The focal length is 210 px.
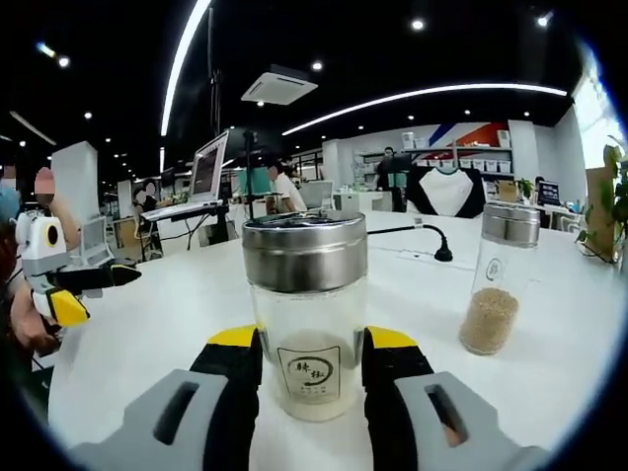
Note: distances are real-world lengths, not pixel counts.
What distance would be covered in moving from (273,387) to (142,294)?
28.3 centimetres

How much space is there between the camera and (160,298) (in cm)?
24.3

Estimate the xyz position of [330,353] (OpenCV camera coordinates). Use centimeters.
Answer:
(0.7, 4.8, 7.5)

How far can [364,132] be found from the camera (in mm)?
5369

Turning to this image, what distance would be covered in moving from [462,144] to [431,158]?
0.953 meters

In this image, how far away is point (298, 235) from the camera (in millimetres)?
66

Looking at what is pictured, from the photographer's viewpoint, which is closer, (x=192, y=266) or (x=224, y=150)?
(x=192, y=266)

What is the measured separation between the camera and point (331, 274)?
6.9cm

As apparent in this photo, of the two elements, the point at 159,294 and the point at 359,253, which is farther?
the point at 159,294

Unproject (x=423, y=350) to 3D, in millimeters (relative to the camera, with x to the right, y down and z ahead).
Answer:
(94, 99, 142)

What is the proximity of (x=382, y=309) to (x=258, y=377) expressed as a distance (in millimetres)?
169

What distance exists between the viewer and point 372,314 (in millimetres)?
208

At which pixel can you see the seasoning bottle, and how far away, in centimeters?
(306, 314), 7.1 centimeters

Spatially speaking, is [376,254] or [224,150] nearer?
[376,254]

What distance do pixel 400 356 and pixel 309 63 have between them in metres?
3.318

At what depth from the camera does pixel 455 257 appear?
13.16 inches

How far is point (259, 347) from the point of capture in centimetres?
9.6

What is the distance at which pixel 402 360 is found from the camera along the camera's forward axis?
66 millimetres
